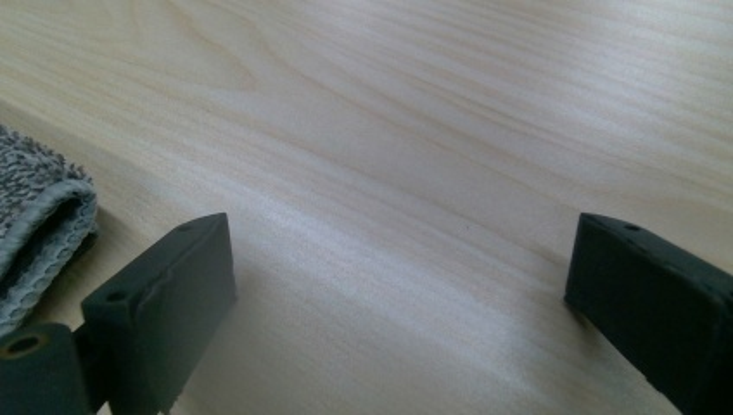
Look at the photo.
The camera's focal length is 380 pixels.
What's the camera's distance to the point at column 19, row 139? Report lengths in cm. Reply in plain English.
The point at column 19, row 139 lies at roughly 9.4 cm from the camera.

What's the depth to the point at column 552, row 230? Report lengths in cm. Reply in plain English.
The distance between the lens and the point at column 552, row 230 is 10.9 cm.

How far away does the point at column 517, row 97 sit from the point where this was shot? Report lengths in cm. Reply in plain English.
The point at column 517, row 97 has a depth from the camera of 13.1 cm.

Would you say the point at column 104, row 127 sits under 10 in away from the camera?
yep

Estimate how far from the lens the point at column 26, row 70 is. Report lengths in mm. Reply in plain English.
The estimated depth of the point at column 26, row 70 from the camera is 139 mm.

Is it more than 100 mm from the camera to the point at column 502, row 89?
yep

